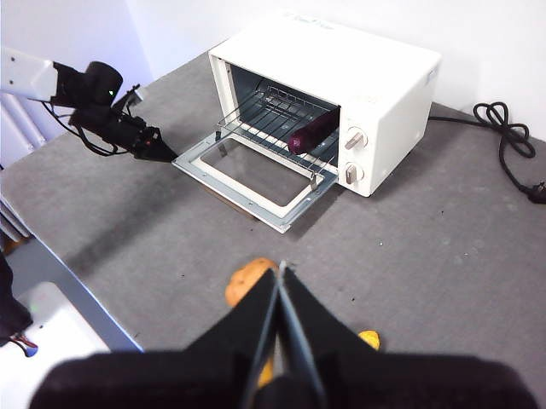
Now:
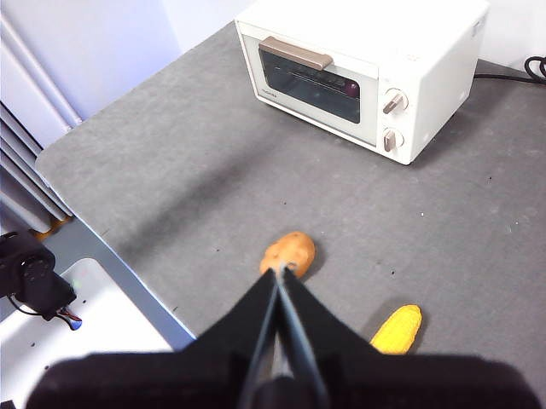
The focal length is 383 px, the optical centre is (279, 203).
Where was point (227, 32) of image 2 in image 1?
[200, 63]
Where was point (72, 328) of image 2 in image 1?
[27, 355]
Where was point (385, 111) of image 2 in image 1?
[347, 147]
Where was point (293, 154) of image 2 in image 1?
[261, 183]
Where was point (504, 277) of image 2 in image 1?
[455, 304]
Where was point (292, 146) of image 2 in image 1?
[260, 175]
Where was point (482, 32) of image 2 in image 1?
[435, 80]
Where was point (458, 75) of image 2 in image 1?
[414, 117]
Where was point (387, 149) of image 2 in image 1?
[349, 182]
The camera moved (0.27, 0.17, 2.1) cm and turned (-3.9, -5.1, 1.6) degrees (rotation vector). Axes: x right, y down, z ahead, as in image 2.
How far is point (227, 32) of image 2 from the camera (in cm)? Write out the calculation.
Match in image 1: (200, 63)
Lens distortion: small
With the camera's turn undone = (200, 63) rotated by (3.9, 5.1, -1.6) degrees = (229, 37)
Parallax in y = 37 - 32 = 5 px, too small to triangulate
Depth ≈ 103.4 cm
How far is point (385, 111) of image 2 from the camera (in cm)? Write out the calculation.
Match in image 1: (347, 147)
Lens distortion: small
With the camera's turn undone = (347, 147) rotated by (3.9, 5.1, -1.6) degrees = (382, 116)
Parallax in y = 116 - 111 = 5 px, too small to triangulate
Depth ≈ 55.6 cm
